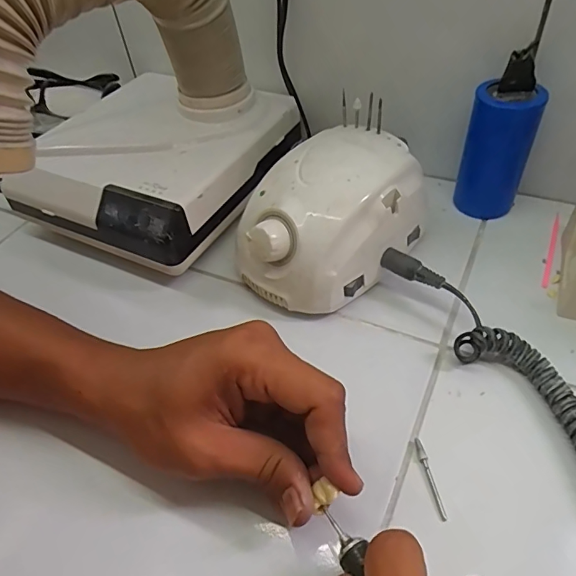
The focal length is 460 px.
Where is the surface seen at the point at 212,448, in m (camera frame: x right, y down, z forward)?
(-0.037, 0.078, 0.225)

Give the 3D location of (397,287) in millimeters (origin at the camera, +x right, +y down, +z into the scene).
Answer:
(83, 0, 351)

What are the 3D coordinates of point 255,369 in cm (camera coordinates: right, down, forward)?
(-1.5, 3.8, 21.9)

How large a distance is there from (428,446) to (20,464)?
24.5cm

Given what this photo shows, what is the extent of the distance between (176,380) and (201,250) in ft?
0.527

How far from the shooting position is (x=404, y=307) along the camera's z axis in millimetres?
343

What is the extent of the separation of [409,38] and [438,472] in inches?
17.05

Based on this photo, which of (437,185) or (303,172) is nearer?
(303,172)

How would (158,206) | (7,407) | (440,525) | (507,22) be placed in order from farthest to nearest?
(507,22) > (158,206) > (7,407) > (440,525)

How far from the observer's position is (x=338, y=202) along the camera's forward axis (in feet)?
1.028

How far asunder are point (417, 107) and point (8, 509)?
1.780ft

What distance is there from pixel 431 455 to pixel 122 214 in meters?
0.267

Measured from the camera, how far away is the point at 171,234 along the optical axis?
1.103ft

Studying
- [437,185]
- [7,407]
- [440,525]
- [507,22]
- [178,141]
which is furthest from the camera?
[507,22]

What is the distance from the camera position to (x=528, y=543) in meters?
0.231

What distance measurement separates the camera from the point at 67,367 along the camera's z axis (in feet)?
0.843

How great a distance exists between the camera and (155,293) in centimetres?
37.3

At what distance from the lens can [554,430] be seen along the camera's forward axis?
268 millimetres

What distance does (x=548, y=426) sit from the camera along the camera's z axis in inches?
10.64

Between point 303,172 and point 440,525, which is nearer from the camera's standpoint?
point 440,525

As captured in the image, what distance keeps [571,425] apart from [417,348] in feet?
0.318

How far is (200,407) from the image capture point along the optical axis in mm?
227

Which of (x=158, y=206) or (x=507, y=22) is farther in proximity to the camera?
(x=507, y=22)
